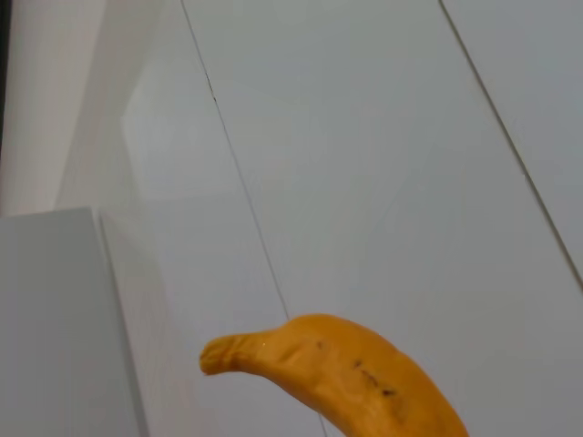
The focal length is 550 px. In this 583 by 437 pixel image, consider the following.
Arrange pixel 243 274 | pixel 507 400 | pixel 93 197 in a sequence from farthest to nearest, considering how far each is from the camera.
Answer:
pixel 93 197 → pixel 243 274 → pixel 507 400

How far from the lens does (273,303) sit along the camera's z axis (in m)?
0.677

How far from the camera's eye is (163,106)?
2.829 ft

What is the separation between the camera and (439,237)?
0.450 m

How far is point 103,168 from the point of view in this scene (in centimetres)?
117.4

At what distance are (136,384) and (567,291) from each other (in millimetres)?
1041

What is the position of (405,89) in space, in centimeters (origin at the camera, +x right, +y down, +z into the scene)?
(8.9, -10.8, 45.6)

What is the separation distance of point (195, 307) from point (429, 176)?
21.21 inches

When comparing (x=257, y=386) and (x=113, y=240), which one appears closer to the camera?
(x=257, y=386)

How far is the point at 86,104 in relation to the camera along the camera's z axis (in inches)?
47.10

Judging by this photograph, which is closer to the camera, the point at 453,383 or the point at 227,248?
the point at 453,383

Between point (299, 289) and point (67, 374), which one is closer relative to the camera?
point (299, 289)

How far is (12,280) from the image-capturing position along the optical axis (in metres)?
1.192

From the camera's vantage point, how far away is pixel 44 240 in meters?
1.244

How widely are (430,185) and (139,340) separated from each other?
87.0 cm

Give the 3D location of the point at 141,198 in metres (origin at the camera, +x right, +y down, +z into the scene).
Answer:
(-0.285, -0.041, 1.012)

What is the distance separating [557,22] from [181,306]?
0.733m

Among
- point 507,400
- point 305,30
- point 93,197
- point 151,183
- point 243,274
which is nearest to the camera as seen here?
point 507,400

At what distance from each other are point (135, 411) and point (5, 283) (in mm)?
389

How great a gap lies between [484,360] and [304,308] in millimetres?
237

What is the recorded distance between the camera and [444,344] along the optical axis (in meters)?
0.461

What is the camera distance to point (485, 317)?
1.392 ft

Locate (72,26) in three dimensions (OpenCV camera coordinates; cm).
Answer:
(-48.5, -41.8, 119.9)
